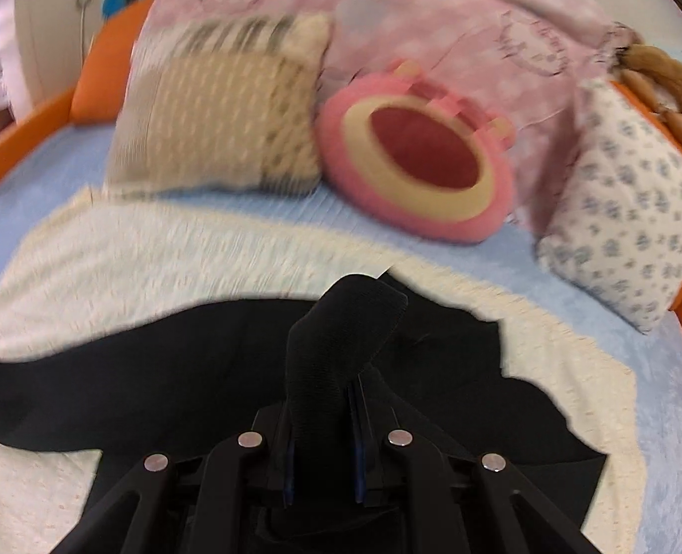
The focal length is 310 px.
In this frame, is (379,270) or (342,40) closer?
(379,270)

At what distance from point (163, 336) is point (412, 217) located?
365 millimetres

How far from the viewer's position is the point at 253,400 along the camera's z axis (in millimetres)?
261

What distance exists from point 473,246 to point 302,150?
1.048 ft

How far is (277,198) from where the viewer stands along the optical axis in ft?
1.599

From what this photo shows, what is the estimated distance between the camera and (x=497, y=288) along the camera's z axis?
1.382ft

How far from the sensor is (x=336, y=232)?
0.428 meters

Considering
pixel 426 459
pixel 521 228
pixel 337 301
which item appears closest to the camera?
pixel 426 459

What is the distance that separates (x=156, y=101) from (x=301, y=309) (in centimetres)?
40.4

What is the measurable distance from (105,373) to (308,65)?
1.752 ft

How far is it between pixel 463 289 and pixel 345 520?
37.5 cm

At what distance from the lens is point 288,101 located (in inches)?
16.05

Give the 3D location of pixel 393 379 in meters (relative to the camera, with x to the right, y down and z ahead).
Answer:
(0.056, 0.107, 0.306)

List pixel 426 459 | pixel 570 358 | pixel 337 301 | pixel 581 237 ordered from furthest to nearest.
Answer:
pixel 581 237, pixel 570 358, pixel 337 301, pixel 426 459

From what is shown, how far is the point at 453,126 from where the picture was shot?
0.389 meters

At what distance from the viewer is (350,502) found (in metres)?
0.082

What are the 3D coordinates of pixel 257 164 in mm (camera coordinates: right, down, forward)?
(-121, -167, 419)

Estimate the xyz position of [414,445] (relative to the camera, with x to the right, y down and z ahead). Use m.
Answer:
(0.020, 0.045, 0.072)

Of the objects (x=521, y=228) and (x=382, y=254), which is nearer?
(x=382, y=254)

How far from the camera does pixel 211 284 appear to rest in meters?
0.354

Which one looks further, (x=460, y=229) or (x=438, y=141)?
(x=460, y=229)

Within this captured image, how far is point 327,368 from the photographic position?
0.102 m

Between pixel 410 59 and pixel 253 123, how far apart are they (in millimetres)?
312
